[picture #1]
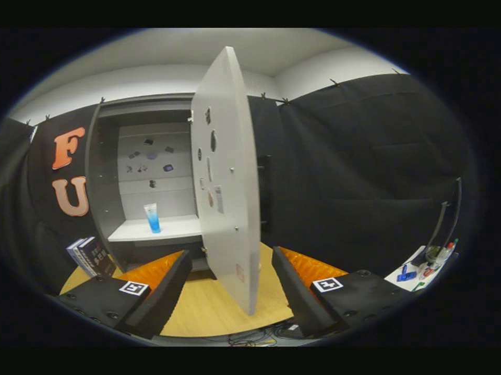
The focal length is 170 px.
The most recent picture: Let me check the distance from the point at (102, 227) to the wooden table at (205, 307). 49.7 centimetres.
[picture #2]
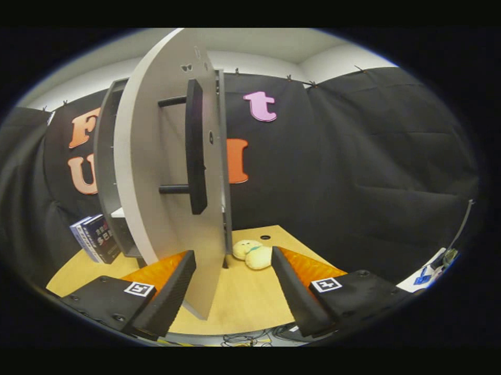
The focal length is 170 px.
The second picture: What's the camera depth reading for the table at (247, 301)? 42.9 centimetres.
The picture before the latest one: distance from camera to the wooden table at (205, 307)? 46.2 centimetres.
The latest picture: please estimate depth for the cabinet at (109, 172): 42.1 centimetres.
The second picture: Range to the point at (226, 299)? 42.9 centimetres.
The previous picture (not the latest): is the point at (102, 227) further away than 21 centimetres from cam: Yes.
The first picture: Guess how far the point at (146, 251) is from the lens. 70.0 centimetres.
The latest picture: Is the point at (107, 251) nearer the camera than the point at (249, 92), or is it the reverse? The point at (107, 251).
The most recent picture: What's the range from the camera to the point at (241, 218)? 109.1 centimetres.
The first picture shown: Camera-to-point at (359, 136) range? 89.2 centimetres.
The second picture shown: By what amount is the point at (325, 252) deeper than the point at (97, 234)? 71.0 centimetres.
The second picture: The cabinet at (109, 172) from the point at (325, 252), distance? 147.4 centimetres.
